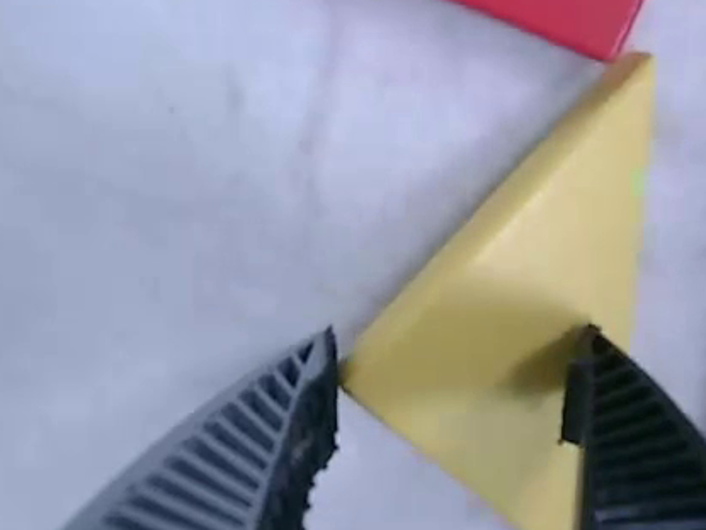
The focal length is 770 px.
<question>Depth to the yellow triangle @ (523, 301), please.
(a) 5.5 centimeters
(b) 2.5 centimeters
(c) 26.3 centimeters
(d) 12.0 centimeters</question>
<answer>d</answer>
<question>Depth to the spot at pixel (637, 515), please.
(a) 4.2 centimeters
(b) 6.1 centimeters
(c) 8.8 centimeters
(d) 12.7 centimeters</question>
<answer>c</answer>
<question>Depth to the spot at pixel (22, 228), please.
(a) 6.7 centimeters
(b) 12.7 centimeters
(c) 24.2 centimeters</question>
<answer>b</answer>
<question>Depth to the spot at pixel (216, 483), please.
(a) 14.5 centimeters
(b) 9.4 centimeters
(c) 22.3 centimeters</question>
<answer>b</answer>
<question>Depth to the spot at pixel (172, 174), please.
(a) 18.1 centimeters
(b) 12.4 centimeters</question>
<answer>b</answer>
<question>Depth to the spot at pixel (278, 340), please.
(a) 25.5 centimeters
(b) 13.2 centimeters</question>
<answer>b</answer>
